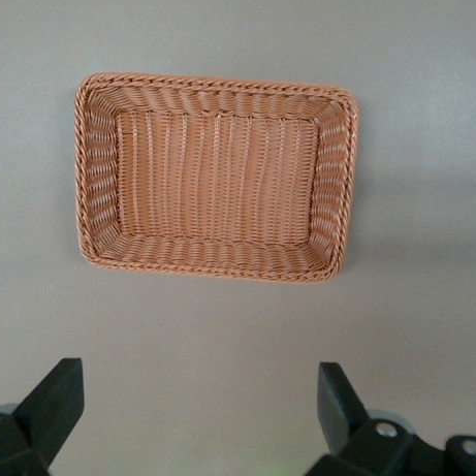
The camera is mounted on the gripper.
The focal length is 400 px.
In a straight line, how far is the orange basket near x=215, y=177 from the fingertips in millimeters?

413 mm

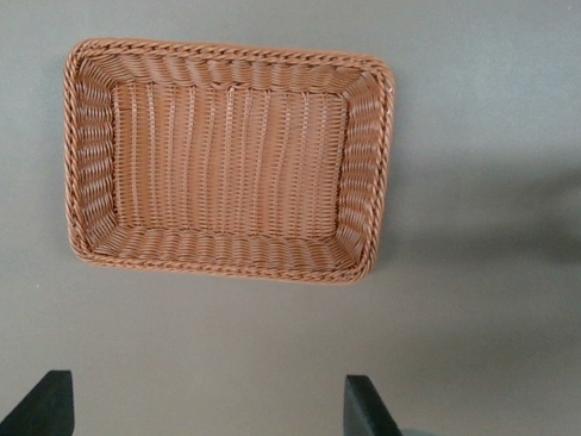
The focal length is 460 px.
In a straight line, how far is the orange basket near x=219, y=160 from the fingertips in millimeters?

409 mm

